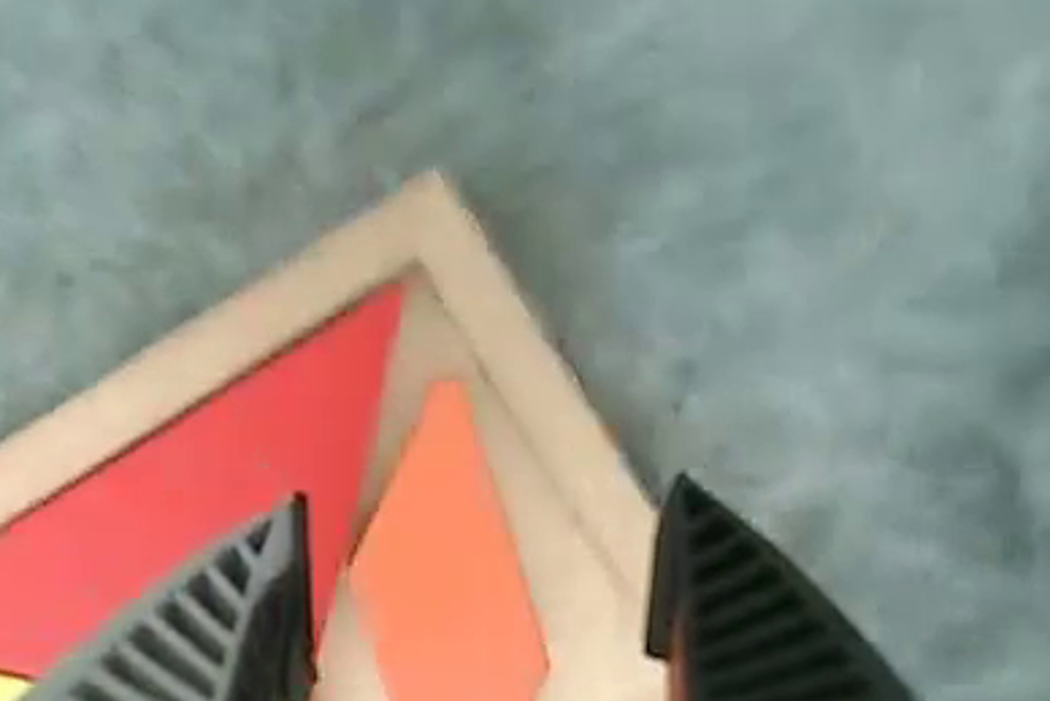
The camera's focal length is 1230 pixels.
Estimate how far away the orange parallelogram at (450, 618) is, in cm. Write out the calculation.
Actual size ≈ 2.3 cm
Endpoints: (373, 644), (530, 593)
Size in pixels = sqrt((530 - 373)^2 + (644 - 593)^2) = 165 px
Depth = focal length * actual size / size in pixels = 1230 * 2.3 / 165 = 17.1 cm
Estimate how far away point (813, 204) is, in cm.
17.3
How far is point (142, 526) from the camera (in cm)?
16.4
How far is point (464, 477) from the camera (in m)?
0.167
